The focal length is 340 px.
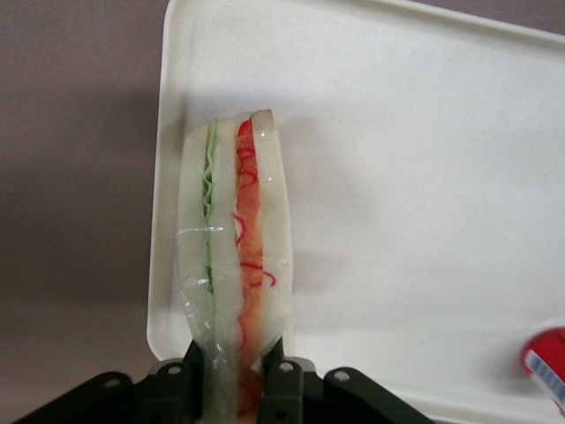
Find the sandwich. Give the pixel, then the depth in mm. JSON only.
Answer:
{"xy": [234, 256], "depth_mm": 137}

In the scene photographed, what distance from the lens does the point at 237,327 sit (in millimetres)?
129

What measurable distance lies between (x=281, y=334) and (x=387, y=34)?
15.8 cm

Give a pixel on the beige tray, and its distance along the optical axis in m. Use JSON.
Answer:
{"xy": [397, 177], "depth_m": 0.206}

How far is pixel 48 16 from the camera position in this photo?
0.605 ft

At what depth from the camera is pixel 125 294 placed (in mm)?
251

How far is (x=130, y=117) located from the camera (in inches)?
7.98

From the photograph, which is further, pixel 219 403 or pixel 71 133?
pixel 71 133

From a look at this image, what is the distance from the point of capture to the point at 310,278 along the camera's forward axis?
0.773ft

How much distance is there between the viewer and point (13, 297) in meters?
0.26

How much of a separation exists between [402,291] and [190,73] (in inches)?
7.60

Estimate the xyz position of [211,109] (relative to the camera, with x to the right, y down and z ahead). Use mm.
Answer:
(-42, -61, 196)

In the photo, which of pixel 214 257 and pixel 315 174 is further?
pixel 315 174

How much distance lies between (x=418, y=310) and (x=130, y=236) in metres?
0.21

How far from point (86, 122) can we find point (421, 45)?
19.6 cm

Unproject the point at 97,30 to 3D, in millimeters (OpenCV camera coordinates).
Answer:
(-102, -102, 186)

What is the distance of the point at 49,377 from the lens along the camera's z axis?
285 mm

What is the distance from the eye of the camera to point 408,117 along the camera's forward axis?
0.19 m

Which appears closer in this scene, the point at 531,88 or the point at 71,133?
the point at 531,88
